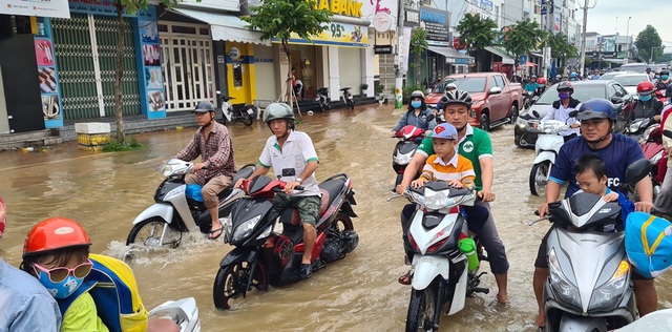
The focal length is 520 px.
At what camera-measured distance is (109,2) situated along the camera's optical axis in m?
14.0

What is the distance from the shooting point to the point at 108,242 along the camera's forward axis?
5.95m

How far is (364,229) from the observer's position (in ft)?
20.9

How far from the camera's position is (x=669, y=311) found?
1.90 meters

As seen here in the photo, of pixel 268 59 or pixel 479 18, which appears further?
pixel 479 18

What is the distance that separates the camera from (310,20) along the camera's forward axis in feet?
49.4

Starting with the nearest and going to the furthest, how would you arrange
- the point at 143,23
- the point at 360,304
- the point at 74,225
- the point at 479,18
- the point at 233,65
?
1. the point at 74,225
2. the point at 360,304
3. the point at 143,23
4. the point at 233,65
5. the point at 479,18

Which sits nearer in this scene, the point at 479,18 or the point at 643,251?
the point at 643,251

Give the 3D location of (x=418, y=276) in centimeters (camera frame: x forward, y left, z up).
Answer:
(324, -52, -70)

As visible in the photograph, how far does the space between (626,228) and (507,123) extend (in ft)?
46.5

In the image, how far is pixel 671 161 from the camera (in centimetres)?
517

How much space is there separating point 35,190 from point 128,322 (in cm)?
711

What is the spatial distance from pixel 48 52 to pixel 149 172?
5.76 meters

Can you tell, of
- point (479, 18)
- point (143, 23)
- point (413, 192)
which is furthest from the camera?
point (479, 18)

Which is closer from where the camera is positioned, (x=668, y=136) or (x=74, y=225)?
(x=74, y=225)

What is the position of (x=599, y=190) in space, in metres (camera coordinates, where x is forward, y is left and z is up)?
(3.26, -1.67, -0.16)

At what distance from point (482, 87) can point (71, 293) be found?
13446 millimetres

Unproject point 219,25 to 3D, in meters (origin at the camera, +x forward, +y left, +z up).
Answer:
(15.17, 3.42, 4.13)

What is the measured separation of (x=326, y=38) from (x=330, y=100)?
3227 mm

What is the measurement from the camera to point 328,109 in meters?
21.8

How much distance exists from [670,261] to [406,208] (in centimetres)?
168

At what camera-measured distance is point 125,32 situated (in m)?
14.7

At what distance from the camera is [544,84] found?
57.8 feet
